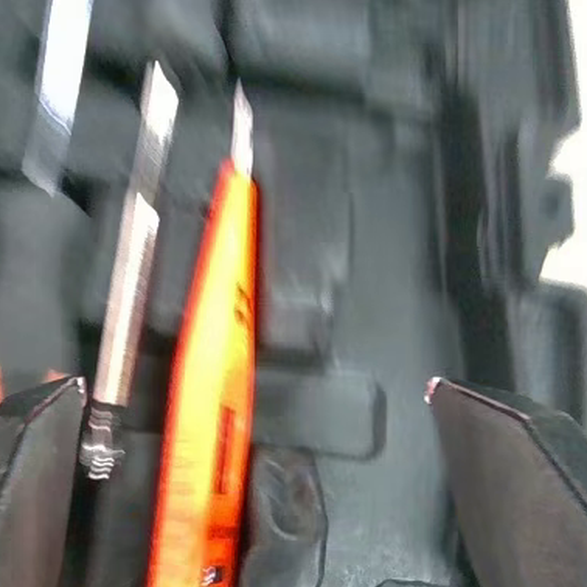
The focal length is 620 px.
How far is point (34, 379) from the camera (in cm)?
11.3
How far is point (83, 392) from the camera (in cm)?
11.0
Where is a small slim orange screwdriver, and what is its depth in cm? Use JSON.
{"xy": [205, 461], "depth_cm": 11.1}
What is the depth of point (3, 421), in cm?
8.0
